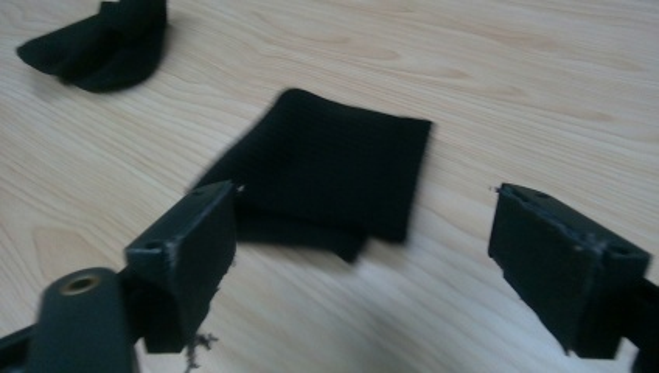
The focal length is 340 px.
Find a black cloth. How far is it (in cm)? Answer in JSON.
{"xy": [324, 162], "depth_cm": 17.5}
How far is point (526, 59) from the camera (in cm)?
22.9
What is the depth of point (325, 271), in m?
0.152
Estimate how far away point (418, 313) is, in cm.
13.9
